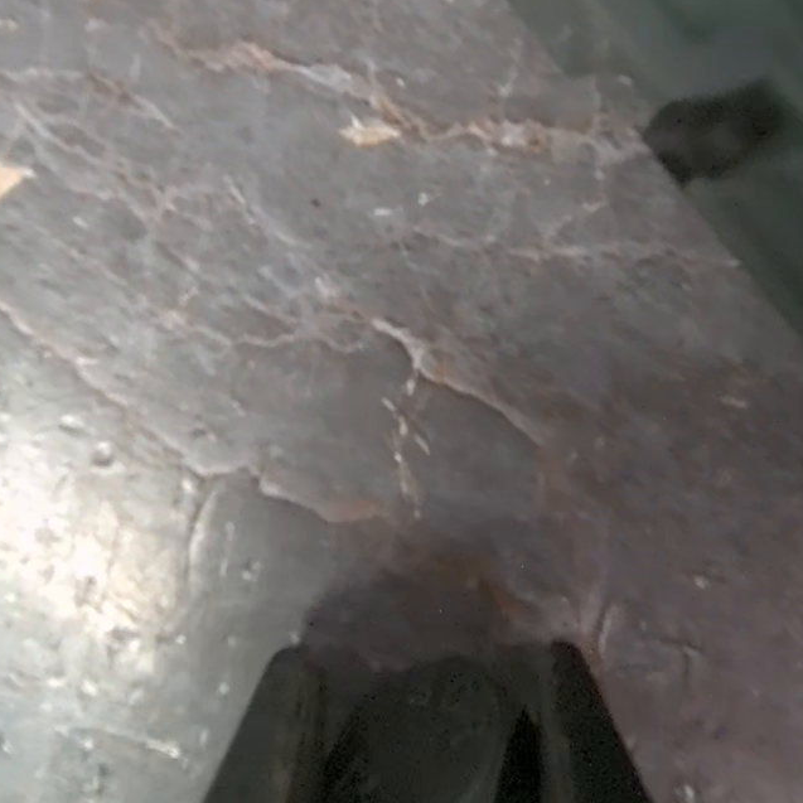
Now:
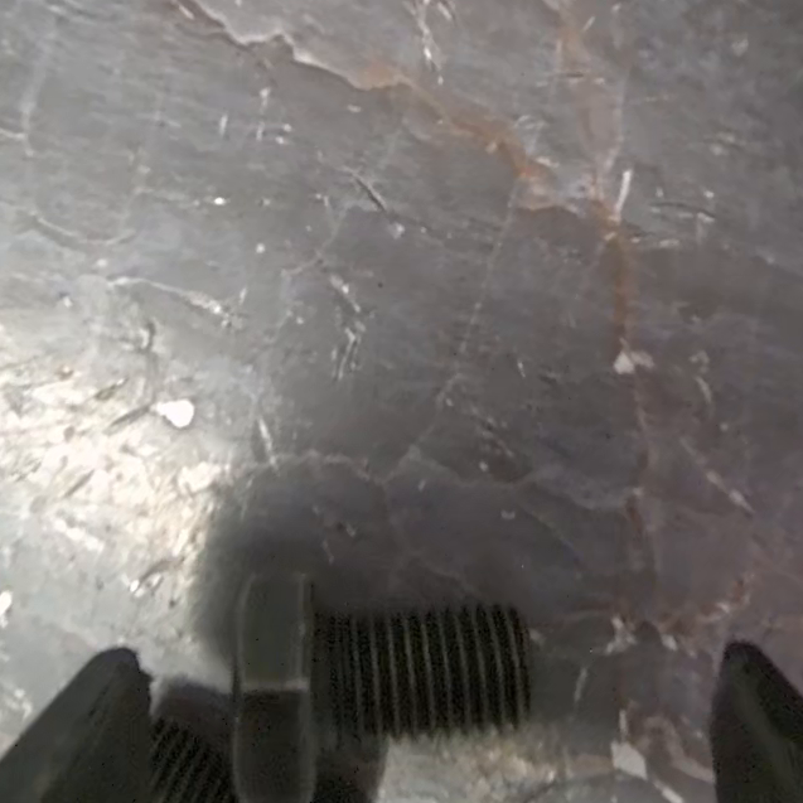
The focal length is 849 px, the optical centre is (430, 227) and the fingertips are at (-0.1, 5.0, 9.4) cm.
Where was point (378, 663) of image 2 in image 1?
out of view
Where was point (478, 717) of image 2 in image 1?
out of view
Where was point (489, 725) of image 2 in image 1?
out of view
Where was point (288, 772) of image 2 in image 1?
out of view
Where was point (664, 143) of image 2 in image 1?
[649, 576]
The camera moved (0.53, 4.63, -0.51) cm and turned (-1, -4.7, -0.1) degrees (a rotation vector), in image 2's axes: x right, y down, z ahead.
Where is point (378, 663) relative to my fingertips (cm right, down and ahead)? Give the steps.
Match in image 1: out of view, so can't triangulate
Depth by eye ~ 10.0 cm
Right of the camera ~ -0.6 cm
Down from the camera ~ 4.8 cm
From the fingertips = (right, down, depth) - fingertips = (-0.6, 4.8, 10.0) - (-0.1, 5.0, 9.4) = (-0.5, -0.2, 0.6) cm
If I closed now, would that point be between the fingertips? maybe
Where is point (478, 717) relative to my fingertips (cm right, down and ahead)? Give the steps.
Match in image 1: out of view, so can't triangulate
Depth by eye ~ 10.0 cm
Right of the camera ~ 0.6 cm
Down from the camera ~ 5.4 cm
From the fingertips = (right, down, depth) - fingertips = (0.6, 5.4, 10.0) - (-0.1, 5.0, 9.4) = (0.7, 0.4, 0.6) cm
If I closed now, would that point be between the fingertips? yes
